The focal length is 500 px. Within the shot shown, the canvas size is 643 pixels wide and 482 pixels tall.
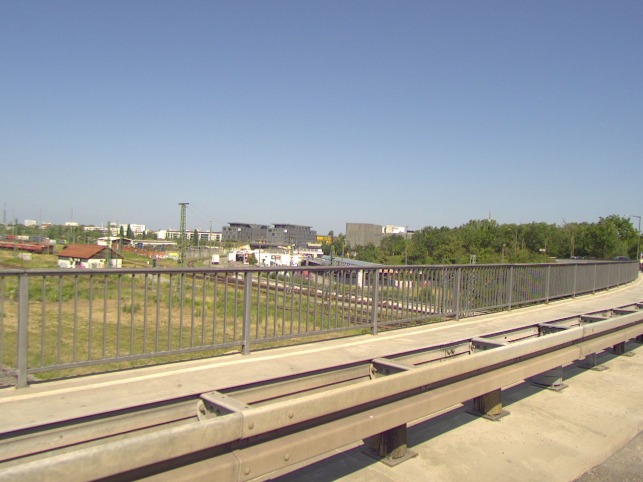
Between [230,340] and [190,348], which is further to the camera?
[230,340]

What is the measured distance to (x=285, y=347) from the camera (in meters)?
44.1

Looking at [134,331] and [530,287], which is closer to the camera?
[530,287]

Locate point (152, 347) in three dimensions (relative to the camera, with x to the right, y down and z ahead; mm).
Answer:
(-14737, 8877, 42230)

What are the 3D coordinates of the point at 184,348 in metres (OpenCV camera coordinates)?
(-11.84, 8.92, 42.03)

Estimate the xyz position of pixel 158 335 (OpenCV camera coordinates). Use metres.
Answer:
(-15.91, 8.83, 47.14)

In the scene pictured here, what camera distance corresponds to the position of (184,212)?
229 ft

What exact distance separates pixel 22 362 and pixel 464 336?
37.4 meters

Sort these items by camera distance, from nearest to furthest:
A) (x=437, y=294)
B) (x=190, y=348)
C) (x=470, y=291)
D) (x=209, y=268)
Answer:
(x=209, y=268) → (x=437, y=294) → (x=470, y=291) → (x=190, y=348)

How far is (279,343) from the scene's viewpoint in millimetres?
46075

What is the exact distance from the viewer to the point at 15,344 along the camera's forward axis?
131ft

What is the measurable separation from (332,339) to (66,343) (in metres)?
24.3

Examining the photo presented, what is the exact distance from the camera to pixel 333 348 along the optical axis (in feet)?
147

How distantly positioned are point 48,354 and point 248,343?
16716 millimetres

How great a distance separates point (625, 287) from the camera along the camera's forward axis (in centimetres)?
1947

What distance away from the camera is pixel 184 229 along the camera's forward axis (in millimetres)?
69779

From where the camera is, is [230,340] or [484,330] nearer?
[484,330]

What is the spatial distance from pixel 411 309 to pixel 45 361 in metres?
36.4

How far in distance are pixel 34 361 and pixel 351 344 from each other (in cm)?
2694

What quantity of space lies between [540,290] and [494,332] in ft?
15.6

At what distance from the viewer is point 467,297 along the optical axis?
30.8ft

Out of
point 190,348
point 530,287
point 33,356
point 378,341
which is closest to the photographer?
point 530,287

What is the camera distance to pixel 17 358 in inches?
1426
